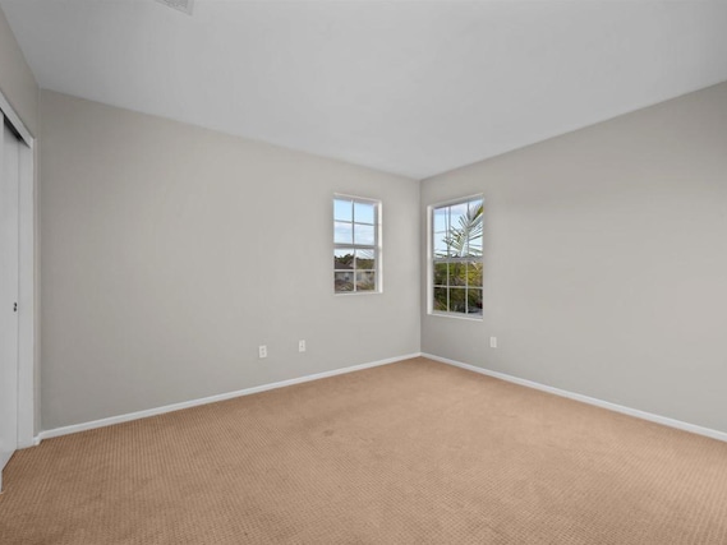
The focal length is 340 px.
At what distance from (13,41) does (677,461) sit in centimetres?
477

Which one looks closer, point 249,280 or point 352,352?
point 249,280

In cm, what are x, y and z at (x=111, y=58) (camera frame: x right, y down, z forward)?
(-161, -138, 222)

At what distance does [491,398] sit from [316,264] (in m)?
2.29

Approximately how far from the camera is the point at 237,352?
11.1 feet

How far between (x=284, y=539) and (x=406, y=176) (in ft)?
13.7

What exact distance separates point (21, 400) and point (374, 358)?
3.23 m

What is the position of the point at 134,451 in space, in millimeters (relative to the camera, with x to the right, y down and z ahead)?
(-1549, 1213, 2341)

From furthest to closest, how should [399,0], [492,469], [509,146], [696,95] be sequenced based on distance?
[509,146], [696,95], [492,469], [399,0]

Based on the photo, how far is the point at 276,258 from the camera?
11.9 ft

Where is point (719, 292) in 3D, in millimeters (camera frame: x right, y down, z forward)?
(2587, 148, 2409)

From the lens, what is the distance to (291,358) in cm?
373

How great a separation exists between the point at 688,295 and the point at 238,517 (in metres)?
3.38

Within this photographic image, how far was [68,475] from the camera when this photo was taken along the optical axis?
206 centimetres

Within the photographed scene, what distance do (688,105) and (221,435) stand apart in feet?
14.2

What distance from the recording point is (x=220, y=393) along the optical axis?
3291 millimetres

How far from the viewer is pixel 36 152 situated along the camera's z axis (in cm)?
246

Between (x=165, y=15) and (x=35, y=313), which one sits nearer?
(x=165, y=15)

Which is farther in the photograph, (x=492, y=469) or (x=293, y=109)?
(x=293, y=109)

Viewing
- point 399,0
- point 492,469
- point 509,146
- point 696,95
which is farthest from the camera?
point 509,146

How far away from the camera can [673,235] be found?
8.59ft

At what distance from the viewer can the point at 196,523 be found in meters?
1.65

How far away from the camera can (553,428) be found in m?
2.62
